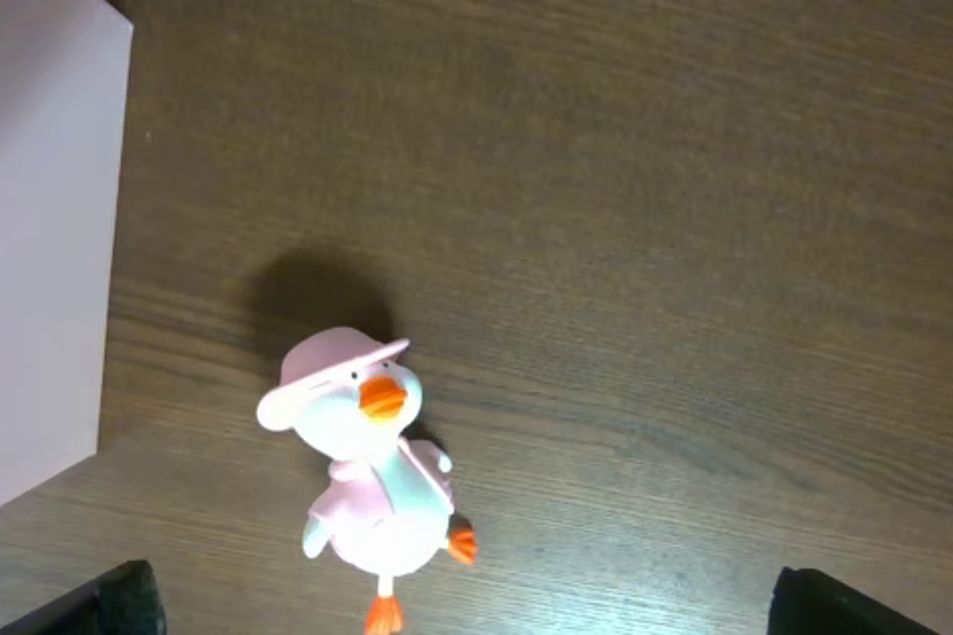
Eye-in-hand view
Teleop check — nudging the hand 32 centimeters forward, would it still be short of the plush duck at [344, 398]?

No

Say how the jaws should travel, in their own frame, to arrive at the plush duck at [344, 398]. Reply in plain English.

The hand-frame displacement from the fingertips to the plush duck at [344, 398] is 5.0 centimeters left, 4.4 centimeters down and 14.5 centimeters forward.

